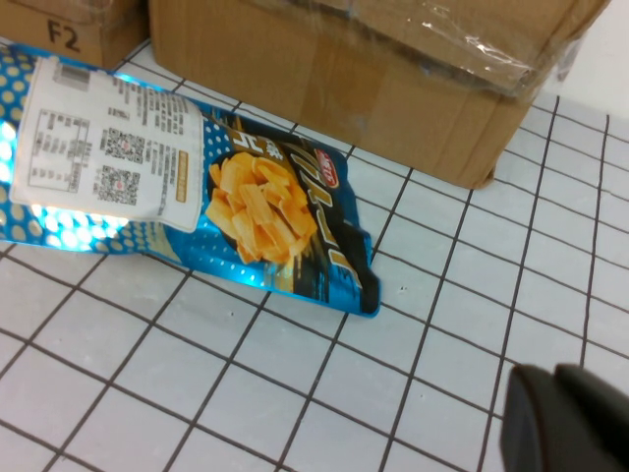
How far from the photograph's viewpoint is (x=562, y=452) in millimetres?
83

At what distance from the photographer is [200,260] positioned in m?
0.319

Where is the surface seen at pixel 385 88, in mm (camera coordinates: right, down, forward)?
(50, -110, 410)

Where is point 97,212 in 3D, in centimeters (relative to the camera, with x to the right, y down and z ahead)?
(-10.5, -1.8, 29.4)

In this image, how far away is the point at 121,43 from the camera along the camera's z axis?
1.520 ft

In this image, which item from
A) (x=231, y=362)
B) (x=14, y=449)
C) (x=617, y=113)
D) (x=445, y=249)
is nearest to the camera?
(x=14, y=449)

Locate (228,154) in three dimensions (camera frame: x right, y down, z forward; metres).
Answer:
(-0.049, -0.055, 0.345)

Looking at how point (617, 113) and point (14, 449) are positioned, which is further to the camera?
point (617, 113)

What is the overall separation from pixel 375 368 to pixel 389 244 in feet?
0.318

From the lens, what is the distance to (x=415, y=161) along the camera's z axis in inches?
17.72

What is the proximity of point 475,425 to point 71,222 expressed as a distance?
23.9cm

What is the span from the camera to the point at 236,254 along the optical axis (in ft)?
1.060

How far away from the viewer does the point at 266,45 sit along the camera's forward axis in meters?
0.424

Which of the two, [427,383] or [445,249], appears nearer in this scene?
[427,383]

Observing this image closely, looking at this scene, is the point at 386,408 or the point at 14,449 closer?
the point at 14,449

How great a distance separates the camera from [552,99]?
1.833ft

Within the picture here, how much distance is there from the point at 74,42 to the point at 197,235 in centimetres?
22.3

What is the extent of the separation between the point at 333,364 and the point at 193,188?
0.126 metres

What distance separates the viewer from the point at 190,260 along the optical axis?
31.8 centimetres

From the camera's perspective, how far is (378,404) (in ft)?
1.086

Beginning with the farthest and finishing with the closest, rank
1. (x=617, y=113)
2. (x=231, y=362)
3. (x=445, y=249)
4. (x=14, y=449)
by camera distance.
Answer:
(x=617, y=113) → (x=445, y=249) → (x=231, y=362) → (x=14, y=449)

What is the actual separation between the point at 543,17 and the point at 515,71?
3.4 cm
